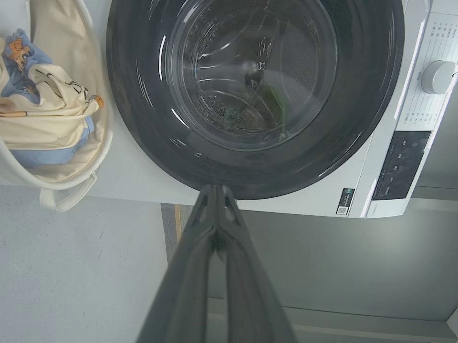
the white dial breadth - 2.1 inches
the washing machine door camera distance - 18.4 inches
